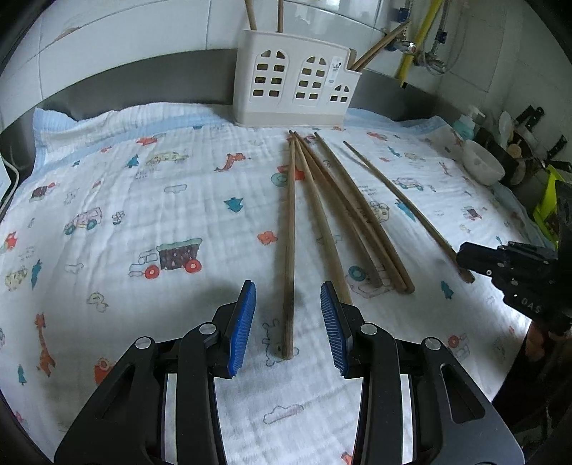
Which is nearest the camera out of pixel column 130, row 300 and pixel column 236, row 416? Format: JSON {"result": "pixel column 236, row 416"}
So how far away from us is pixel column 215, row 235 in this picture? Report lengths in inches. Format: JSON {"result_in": 6.2}
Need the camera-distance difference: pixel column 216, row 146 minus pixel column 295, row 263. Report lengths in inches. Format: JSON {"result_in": 3.4}
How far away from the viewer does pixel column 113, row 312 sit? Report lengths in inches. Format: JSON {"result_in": 4.0}
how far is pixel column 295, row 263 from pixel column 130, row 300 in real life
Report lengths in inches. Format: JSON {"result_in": 4.6}
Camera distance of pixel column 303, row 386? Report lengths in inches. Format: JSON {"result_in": 3.9}
